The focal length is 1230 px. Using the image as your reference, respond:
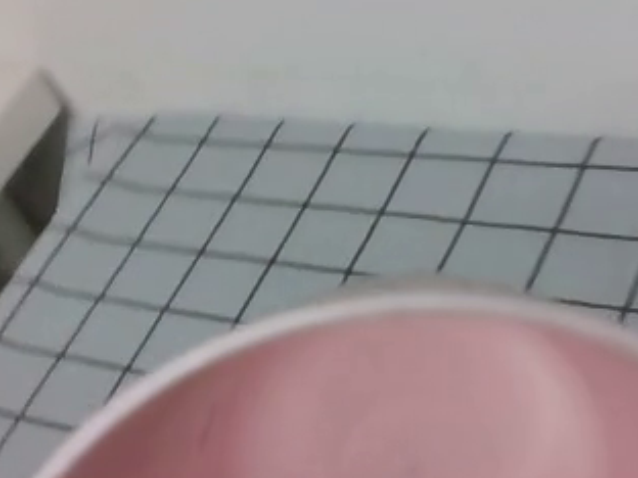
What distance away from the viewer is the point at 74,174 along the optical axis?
2.425 feet

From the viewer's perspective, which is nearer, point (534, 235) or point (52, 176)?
point (534, 235)

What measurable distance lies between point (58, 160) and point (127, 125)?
1.90 inches

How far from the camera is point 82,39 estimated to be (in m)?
0.69

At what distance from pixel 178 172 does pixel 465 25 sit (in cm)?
20.0

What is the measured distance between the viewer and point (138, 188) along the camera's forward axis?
706 mm

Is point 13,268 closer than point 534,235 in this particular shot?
No

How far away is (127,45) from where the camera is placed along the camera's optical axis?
0.68 meters

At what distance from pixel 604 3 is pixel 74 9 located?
28.5cm

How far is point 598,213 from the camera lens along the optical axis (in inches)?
22.54

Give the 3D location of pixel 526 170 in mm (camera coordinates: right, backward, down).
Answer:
(101, -604, -33)

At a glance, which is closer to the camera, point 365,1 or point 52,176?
point 365,1

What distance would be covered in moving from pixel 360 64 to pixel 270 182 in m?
0.08

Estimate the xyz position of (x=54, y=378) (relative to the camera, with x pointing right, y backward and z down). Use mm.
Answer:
(-136, -629, 72)

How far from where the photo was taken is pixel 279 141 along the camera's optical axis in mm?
688

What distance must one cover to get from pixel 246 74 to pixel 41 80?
0.452ft

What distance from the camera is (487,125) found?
62.9cm

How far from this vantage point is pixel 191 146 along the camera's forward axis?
2.342 feet

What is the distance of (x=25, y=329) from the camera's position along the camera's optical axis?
0.66 meters

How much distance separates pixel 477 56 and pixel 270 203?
0.14m

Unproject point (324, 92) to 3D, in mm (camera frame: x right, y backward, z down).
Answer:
(3, -656, -77)
